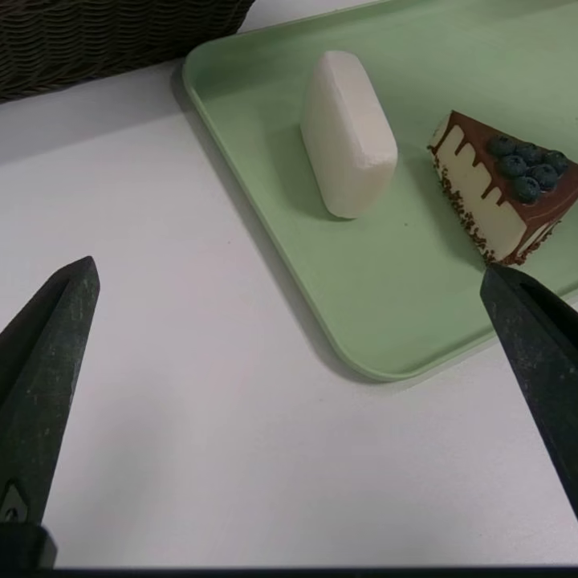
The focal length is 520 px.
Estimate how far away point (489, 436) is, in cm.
27.3
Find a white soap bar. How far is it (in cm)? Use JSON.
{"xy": [347, 131], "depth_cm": 28.0}
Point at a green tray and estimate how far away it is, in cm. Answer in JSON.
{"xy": [543, 65], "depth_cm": 41.0}
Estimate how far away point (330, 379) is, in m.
0.279
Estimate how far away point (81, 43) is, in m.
0.314
